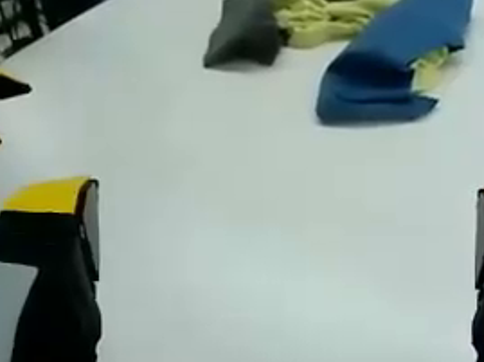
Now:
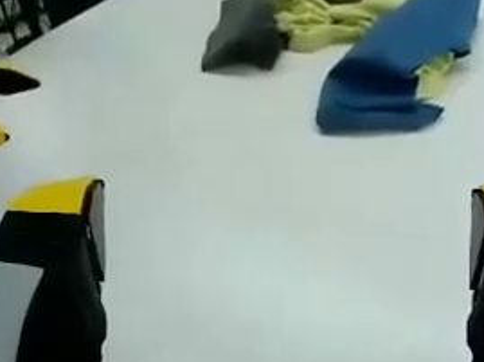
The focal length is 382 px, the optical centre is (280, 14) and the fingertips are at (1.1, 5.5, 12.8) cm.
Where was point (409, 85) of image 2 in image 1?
[405, 78]
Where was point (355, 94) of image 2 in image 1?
[353, 87]
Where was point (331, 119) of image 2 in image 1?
[331, 111]
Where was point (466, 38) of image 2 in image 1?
[460, 34]
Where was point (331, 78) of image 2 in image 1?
[330, 72]
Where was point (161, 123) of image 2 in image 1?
[163, 119]
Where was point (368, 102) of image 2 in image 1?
[366, 95]
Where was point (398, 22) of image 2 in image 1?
[394, 18]
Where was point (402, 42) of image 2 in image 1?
[398, 37]
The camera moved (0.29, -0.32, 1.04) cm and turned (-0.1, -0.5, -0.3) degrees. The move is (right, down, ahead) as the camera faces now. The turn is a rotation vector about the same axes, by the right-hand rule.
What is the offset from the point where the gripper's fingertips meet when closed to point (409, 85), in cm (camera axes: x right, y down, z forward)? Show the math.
In image 1: (405, 78)
Lens distortion: small
With the camera's turn undone = (405, 78) rotated by (0.1, 0.5, 0.3) degrees = (408, 78)
Disparity in y = 78 - 85 = -7 px, too small to triangulate
Estimated depth ≈ 28.7 cm
Right of the camera ≈ 10.2 cm
Down from the camera ≈ 5.6 cm
Offset = (right, down, depth) - fingertips = (10.2, 5.6, 28.7) - (1.1, 5.5, 12.8) = (9.1, 0.1, 15.9) cm
If I closed now, would that point be between the fingertips? no
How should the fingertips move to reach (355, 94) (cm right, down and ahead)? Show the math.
In image 1: (353, 87)
Lens distortion: small
With the camera's turn undone = (353, 87) rotated by (0.1, 0.5, 0.3) degrees = (356, 87)
Disparity in y = 87 - 94 = -7 px, too small to triangulate
Estimated depth ≈ 30.4 cm
Right of the camera ≈ 6.2 cm
Down from the camera ≈ 6.5 cm
Offset = (right, down, depth) - fingertips = (6.2, 6.5, 30.4) - (1.1, 5.5, 12.8) = (5.1, 1.0, 17.6) cm
If I closed now, would that point be between the fingertips? no
